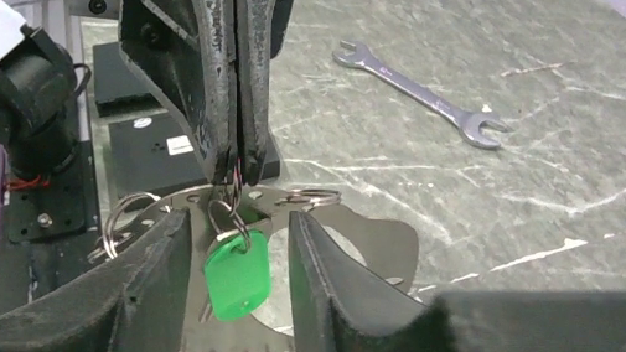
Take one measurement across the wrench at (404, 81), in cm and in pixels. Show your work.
True size ≈ 20.0 cm
Edge pixels: (341, 43), (482, 129)
Size in the image = √((482 − 341)² + (129 − 43)²) = 165 px
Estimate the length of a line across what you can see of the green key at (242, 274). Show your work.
True size ≈ 2.0 cm
Edge pixels: (206, 282), (269, 269)
Size in the image = √((269 − 206)² + (282 − 269)²) = 64 px
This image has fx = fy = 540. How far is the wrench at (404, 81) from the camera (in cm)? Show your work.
Depth = focal length × true size ÷ size in the image = 540 × 20.0 ÷ 165 = 65.5 cm
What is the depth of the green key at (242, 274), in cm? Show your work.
Depth = focal length × true size ÷ size in the image = 540 × 2.0 ÷ 64 = 16.9 cm
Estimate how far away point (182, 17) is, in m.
0.160
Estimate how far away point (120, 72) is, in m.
0.616
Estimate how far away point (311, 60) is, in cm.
66.0
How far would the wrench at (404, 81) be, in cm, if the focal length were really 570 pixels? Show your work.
Depth = focal length × true size ÷ size in the image = 570 × 20.0 ÷ 165 = 69.1 cm
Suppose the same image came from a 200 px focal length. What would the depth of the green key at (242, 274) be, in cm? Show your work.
Depth = focal length × true size ÷ size in the image = 200 × 2.0 ÷ 64 = 6.2 cm
